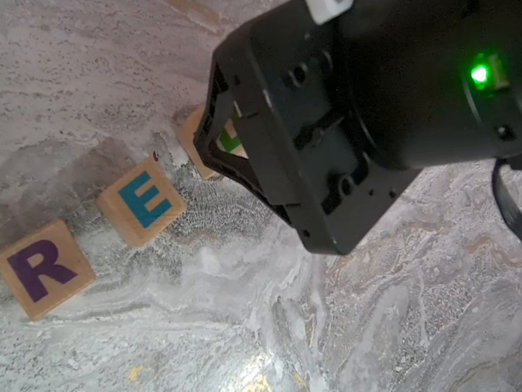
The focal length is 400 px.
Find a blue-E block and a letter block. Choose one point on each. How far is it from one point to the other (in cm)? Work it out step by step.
Blue-E block: at (147, 215), depth ~ 18.3 cm
Letter block: at (45, 268), depth ~ 16.3 cm
Offset in the image plane ~ 4.3 cm
Depth offset = 18.3 - 16.3 = 2.0 cm
Straight-line distance = sqrt(offset in the image plane**2 + depth offset**2) = sqrt(4.3**2 + 2.0**2) = 4.7 cm
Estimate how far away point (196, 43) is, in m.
0.23
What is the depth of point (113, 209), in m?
0.18
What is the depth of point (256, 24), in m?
0.10
